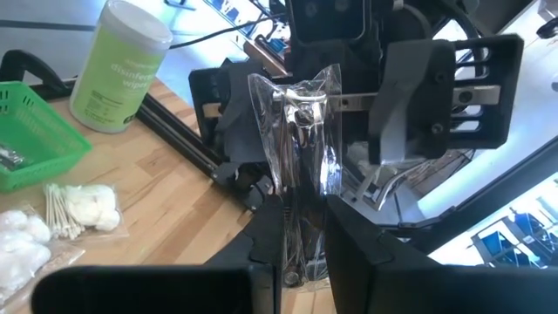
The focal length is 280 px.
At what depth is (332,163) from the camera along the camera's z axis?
100mm

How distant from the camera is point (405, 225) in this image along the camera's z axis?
56.2 centimetres

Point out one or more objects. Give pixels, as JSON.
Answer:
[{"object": "clear packet", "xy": [301, 148]}]

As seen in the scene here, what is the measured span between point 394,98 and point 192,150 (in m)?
0.563

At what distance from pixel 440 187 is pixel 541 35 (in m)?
2.124

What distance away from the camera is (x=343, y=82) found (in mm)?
171

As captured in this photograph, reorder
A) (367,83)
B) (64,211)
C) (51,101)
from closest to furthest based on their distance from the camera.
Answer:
(367,83), (64,211), (51,101)

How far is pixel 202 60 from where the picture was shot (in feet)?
10.480

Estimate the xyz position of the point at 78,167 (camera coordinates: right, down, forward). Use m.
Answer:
(-0.321, 0.012, 0.445)

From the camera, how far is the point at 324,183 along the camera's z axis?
0.100m

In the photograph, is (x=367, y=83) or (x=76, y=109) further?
(x=76, y=109)

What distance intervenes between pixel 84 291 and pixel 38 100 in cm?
52.4

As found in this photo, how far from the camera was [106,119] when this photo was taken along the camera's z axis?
0.508 m

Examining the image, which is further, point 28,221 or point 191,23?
point 191,23

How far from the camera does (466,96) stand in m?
0.145

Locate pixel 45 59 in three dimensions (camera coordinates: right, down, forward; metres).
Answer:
(-1.519, -0.646, 1.806)

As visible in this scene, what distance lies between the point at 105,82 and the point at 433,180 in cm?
450.9

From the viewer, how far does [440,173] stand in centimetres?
409.5
